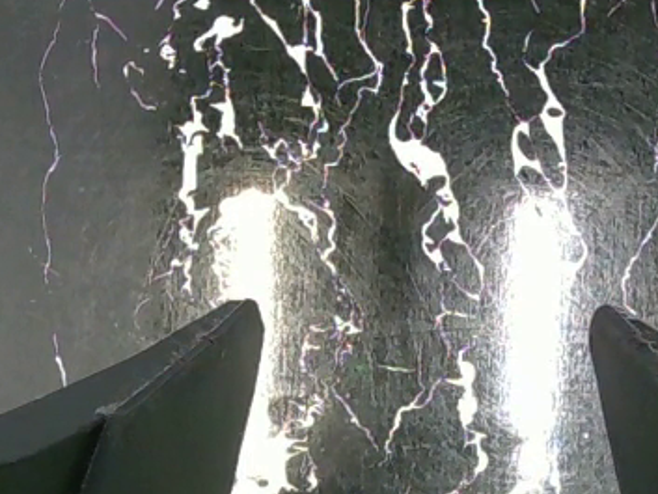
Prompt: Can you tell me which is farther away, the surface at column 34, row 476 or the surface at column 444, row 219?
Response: the surface at column 444, row 219

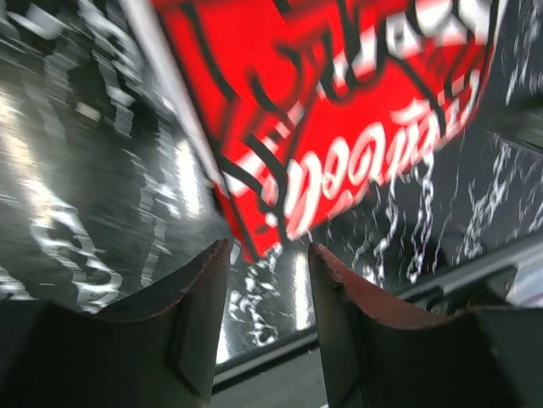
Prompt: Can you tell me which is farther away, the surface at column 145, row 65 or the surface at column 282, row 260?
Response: the surface at column 282, row 260

